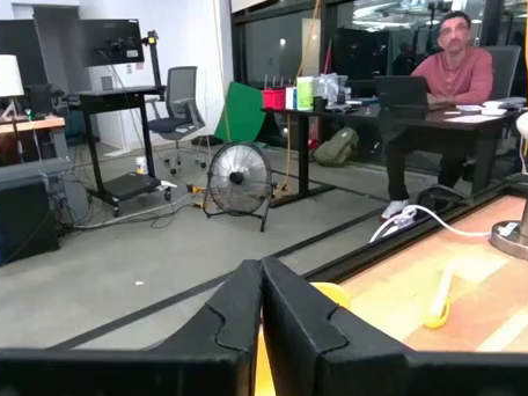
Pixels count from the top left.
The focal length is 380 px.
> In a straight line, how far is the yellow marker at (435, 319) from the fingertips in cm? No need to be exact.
About 33 cm from the yellow marker at (435, 319).
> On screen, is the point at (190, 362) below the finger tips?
Yes.
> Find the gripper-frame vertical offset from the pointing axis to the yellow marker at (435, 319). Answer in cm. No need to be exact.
It's 17 cm down.
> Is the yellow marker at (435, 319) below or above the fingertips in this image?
The yellow marker at (435, 319) appears below the fingertips in the image.
